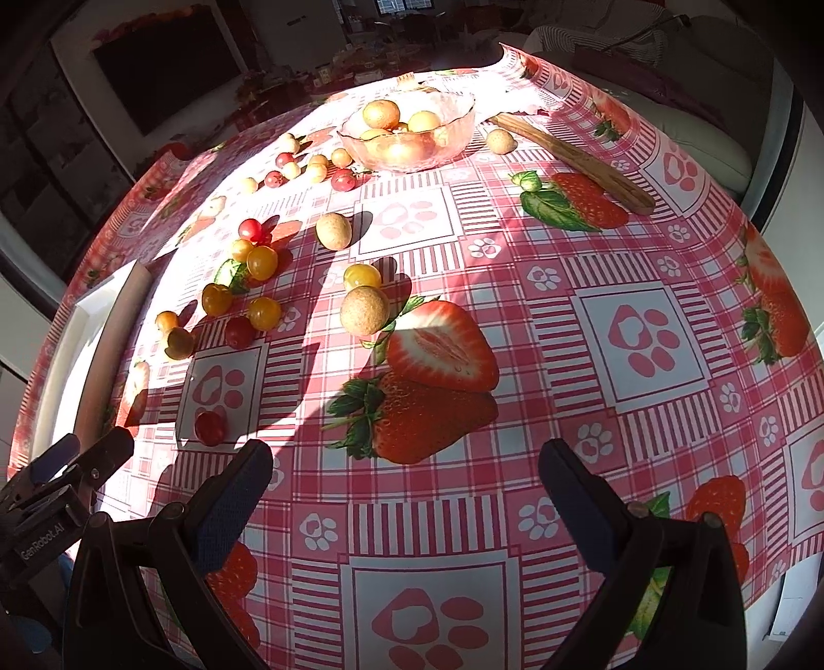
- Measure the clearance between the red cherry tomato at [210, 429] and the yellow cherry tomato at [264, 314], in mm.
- 57 mm
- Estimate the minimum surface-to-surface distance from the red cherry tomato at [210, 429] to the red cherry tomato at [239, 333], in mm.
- 44 mm
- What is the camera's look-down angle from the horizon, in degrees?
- 57°
